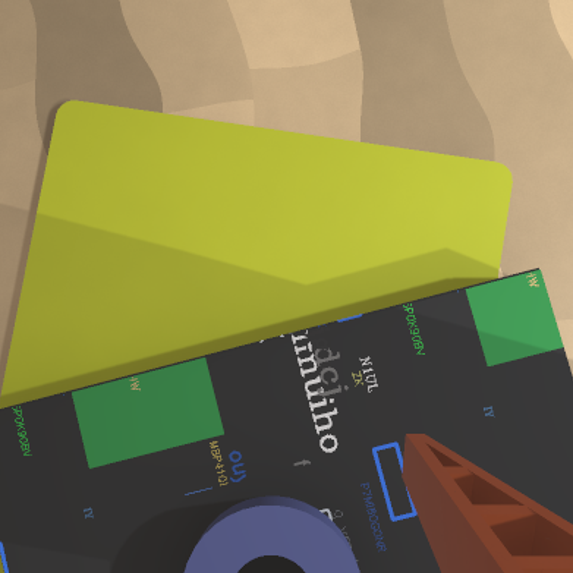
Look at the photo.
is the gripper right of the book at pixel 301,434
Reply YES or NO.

NO

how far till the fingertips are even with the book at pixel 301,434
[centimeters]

I'd say 10.2 cm.

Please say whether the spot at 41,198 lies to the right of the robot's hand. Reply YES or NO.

NO

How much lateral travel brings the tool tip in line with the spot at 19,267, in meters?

0.097 m left, more or less.

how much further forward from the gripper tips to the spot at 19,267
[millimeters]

About 163 mm along the axis.

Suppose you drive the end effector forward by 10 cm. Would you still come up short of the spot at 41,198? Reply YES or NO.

YES

